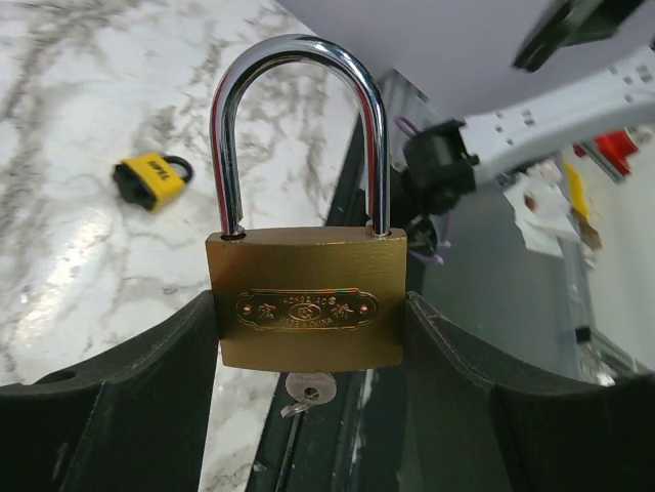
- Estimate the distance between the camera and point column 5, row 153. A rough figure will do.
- 316mm
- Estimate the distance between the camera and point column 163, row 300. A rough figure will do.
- 343mm
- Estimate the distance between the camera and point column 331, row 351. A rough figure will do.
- 140mm
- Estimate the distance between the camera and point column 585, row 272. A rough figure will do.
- 864mm
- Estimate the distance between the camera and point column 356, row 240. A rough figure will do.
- 128mm
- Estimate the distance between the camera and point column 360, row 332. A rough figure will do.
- 138mm
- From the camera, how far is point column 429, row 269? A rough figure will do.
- 560mm
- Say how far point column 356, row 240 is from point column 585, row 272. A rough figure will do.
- 918mm
